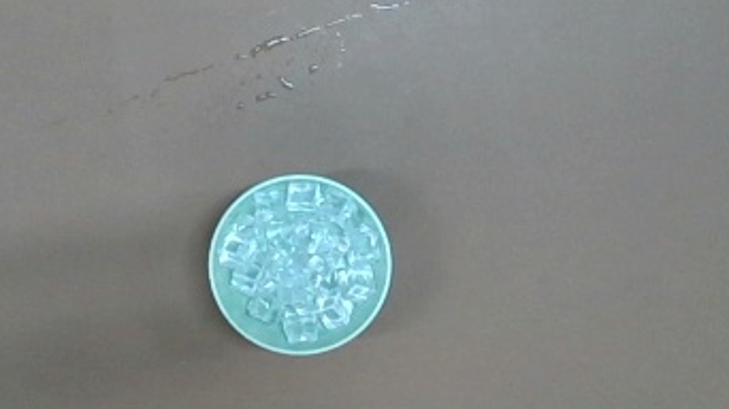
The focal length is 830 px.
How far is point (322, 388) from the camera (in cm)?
66.7
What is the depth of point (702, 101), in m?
0.65
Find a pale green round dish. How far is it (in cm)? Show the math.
Pixel: (299, 269)
Edges: (209, 265), (391, 265)
Size in pixels = 391 - 209 = 182 px
Actual size ~ 13.5 cm
Distance from the camera = focal length * actual size / size in pixels = 830 * 13.5 / 182 = 61.6 cm
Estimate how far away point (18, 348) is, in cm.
66.7
